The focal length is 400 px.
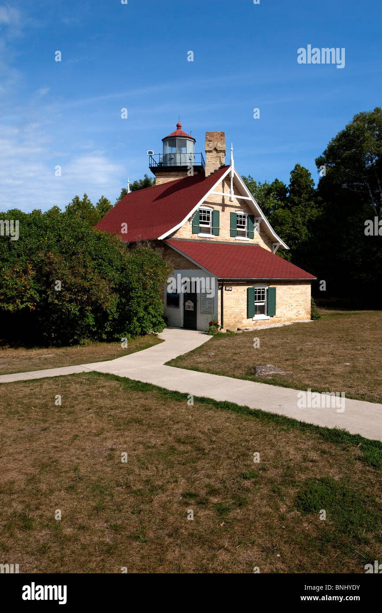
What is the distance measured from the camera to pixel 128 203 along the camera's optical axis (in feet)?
103

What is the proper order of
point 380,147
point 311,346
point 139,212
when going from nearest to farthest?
point 311,346, point 139,212, point 380,147

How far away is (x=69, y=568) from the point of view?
12.2ft

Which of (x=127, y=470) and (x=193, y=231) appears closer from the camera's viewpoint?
(x=127, y=470)

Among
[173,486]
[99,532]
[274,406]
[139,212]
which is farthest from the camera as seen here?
[139,212]

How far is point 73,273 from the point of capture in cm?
1535

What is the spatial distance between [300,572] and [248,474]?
1763 mm

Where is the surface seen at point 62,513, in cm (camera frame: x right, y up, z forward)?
(-147, -237, 461)

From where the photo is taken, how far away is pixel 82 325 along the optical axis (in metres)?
16.2

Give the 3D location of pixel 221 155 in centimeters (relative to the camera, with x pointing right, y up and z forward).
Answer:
(203, 1004, 2662)

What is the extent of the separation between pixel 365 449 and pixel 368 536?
2098 mm

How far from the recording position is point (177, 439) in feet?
21.7

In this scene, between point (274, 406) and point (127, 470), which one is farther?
point (274, 406)

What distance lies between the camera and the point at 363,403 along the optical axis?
318 inches

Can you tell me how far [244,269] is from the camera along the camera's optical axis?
70.1 ft

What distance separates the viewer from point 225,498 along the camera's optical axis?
193 inches

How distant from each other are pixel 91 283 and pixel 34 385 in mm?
5898

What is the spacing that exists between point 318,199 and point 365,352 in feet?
94.3

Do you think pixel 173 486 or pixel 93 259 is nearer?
pixel 173 486

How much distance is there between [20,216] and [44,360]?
310 inches

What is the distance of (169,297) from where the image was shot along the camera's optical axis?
73.9 ft

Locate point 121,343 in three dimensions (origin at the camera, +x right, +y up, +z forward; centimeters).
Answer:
(-287, -152, 1659)

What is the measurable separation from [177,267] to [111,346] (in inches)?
286
